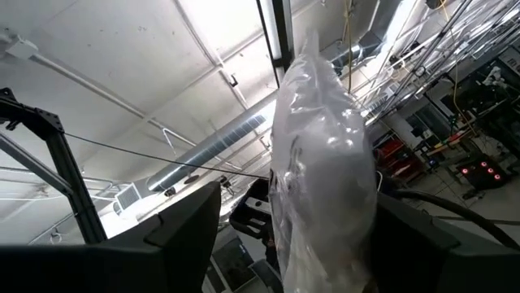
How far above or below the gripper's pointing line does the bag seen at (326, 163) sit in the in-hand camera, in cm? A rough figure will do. Up 3 cm
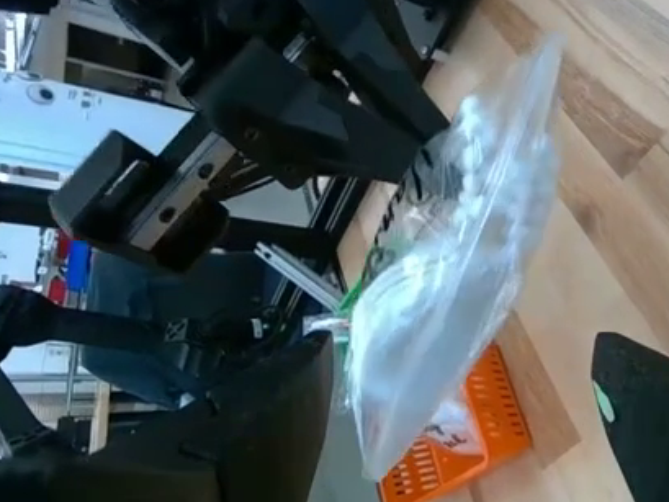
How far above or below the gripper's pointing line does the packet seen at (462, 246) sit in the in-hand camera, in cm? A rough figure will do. Up 2 cm
